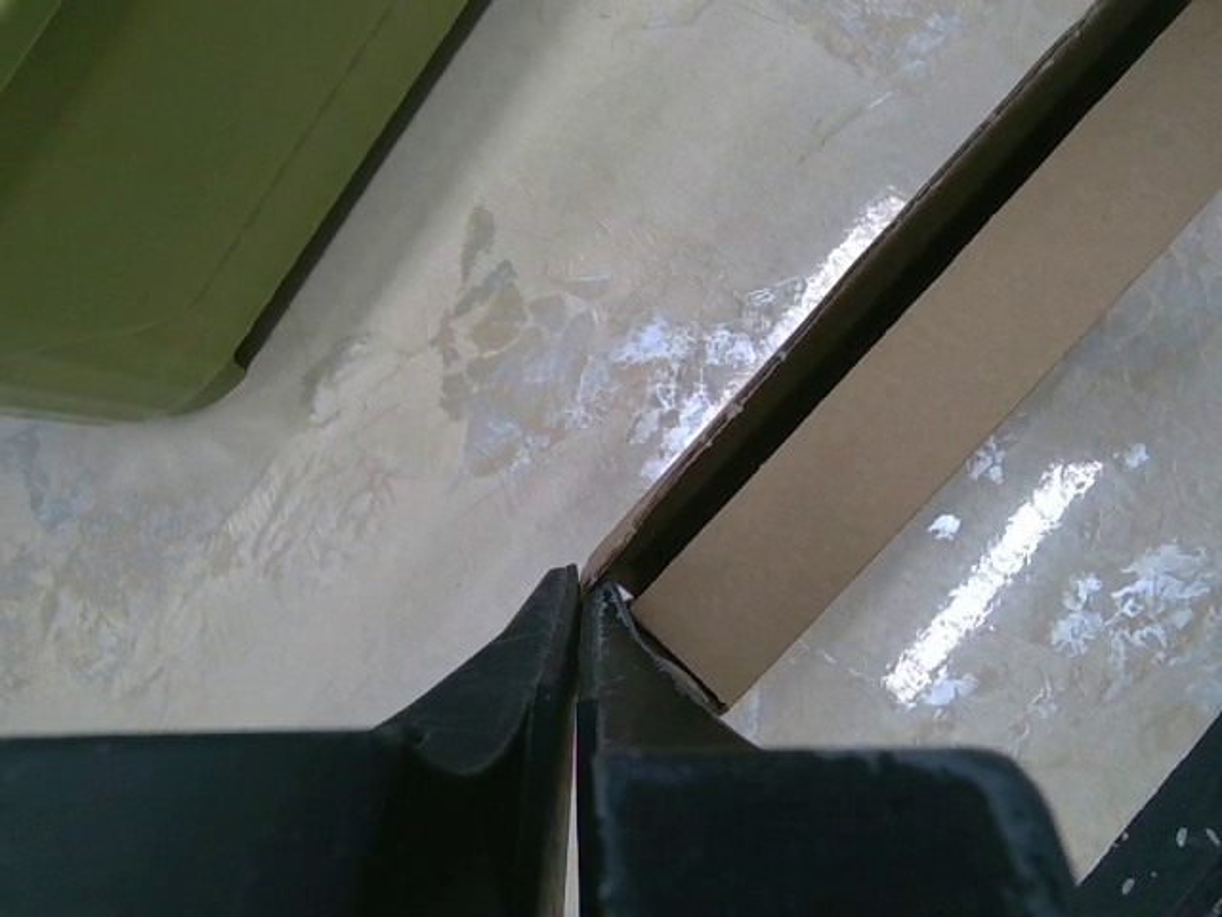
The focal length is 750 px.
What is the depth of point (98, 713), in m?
0.33
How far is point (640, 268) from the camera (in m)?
0.30
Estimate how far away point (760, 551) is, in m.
0.14
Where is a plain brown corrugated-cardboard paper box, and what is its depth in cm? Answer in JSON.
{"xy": [1135, 170], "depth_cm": 13.7}
